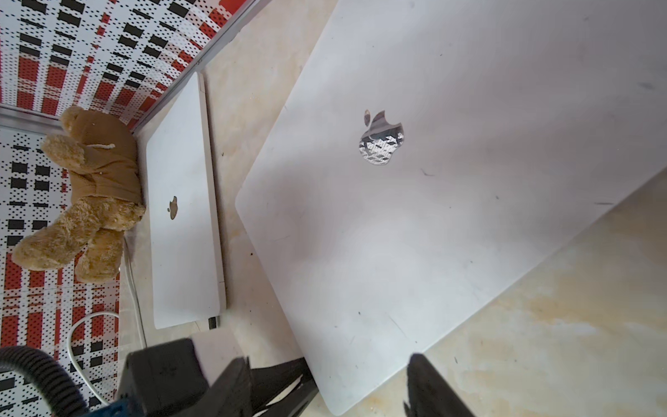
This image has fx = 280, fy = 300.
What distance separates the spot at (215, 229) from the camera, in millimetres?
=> The spot at (215, 229) sits about 331 millimetres away.
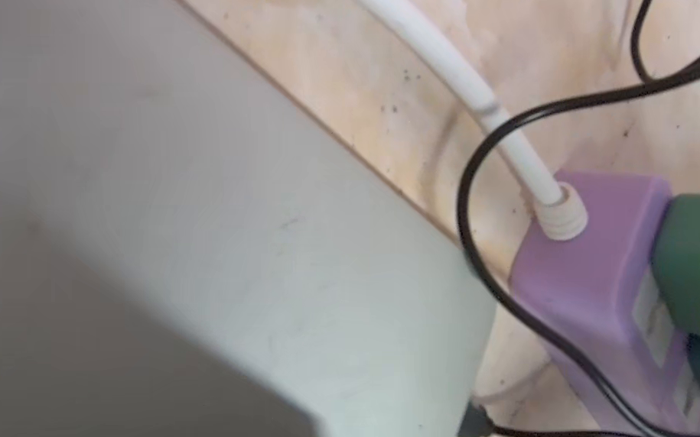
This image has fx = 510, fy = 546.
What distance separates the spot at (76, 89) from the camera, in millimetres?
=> The spot at (76, 89) sits about 68 millimetres away.
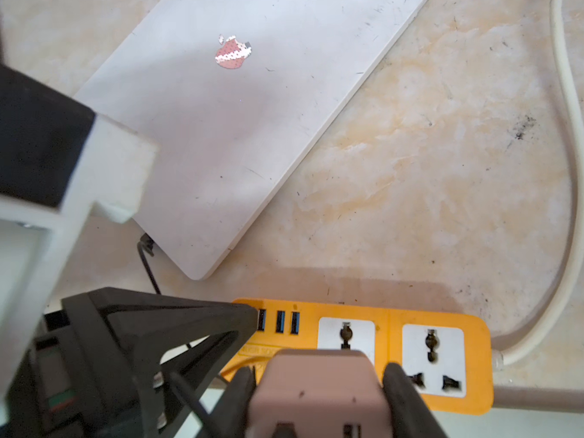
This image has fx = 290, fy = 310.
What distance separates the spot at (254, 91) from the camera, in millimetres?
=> The spot at (254, 91) sits about 247 millimetres away.
